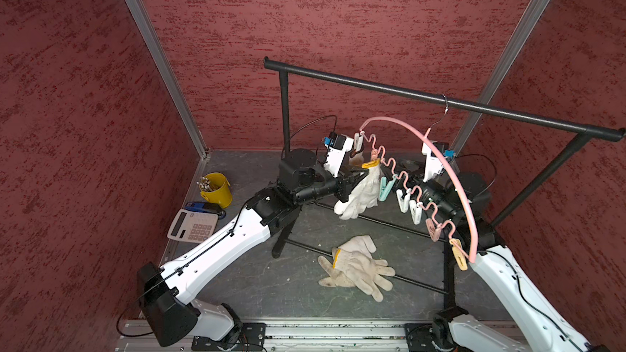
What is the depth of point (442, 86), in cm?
100.0
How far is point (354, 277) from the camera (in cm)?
82.8
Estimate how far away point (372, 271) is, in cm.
85.8
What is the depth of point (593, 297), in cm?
63.8
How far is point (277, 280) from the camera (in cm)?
86.0
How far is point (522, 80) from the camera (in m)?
0.860
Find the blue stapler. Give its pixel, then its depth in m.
(208, 207), 0.977 m
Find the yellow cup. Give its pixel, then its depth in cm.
(214, 187), 94.4 cm
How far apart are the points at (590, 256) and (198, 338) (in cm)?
105.1
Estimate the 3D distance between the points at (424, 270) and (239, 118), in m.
0.930
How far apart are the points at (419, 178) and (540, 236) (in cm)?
51.2
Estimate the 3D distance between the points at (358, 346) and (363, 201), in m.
0.413
